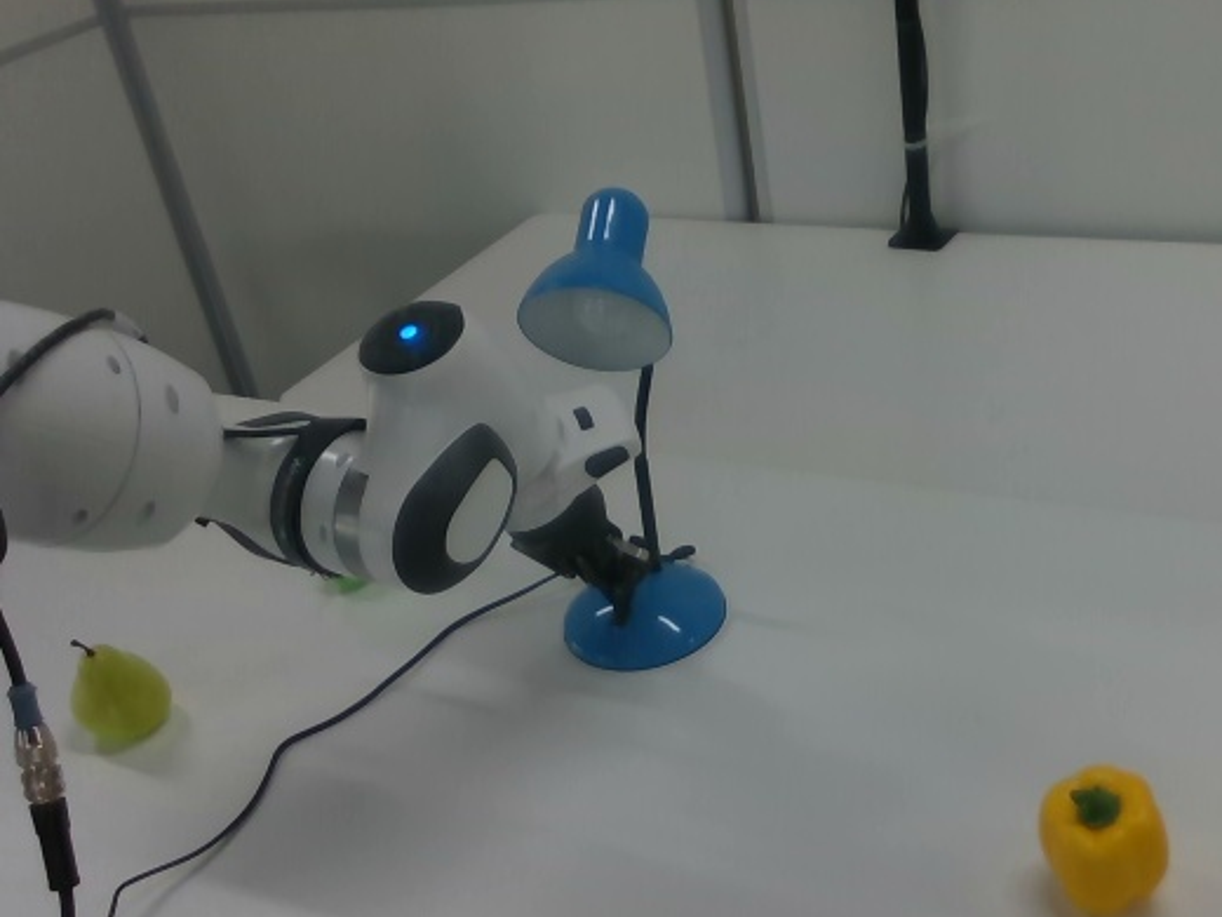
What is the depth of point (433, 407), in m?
0.877
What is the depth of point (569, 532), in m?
1.035
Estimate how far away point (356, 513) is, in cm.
87.5
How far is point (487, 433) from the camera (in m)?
0.908
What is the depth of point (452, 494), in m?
0.877
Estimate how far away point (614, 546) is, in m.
1.078
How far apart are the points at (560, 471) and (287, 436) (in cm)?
18.0
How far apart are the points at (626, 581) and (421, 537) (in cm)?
26.5
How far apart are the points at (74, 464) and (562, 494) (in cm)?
39.9
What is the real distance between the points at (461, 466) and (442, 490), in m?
0.021
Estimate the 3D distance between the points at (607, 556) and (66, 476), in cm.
48.5
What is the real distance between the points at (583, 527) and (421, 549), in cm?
18.7
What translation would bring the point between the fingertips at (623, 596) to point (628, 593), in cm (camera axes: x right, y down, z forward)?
0.6, -0.3, -2.4
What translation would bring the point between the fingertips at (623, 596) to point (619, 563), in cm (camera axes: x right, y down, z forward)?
0.0, -2.8, -4.5
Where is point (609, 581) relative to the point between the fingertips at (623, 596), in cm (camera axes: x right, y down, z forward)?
-0.6, -1.4, -5.5
